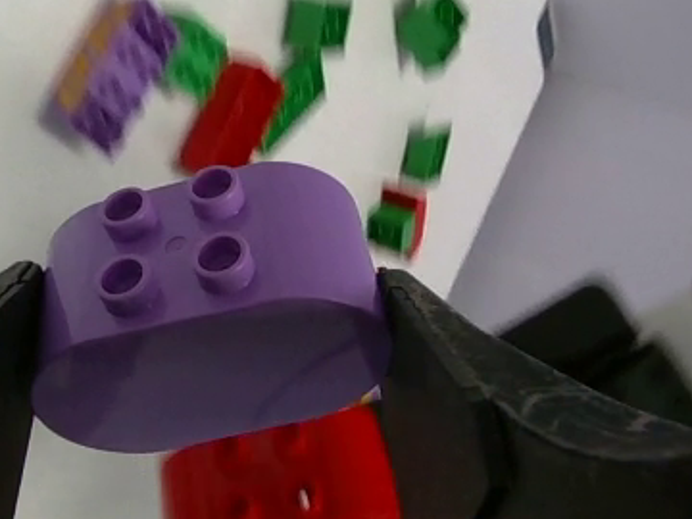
Can you tell how far the spot at (83, 58) is from the camera, in cm? No need to be exact.
29
Depth to the purple brick located at (212, 308), please. (in cm) No need to be exact.
11
Depth estimate for the spot at (83, 506), please. (in cm) No need to be exact.
41
Distance of the spot at (345, 337) from the lens, in cm? No need to be exact.
13
How far from the camera would you say the spot at (481, 143) is, in cm? No need to be exact.
78
Does the spot at (375, 406) or the spot at (25, 381) sit farther from the camera?
spot at (375, 406)
From the camera's point of view, is the spot at (439, 104) more than 50 centimeters away?
yep
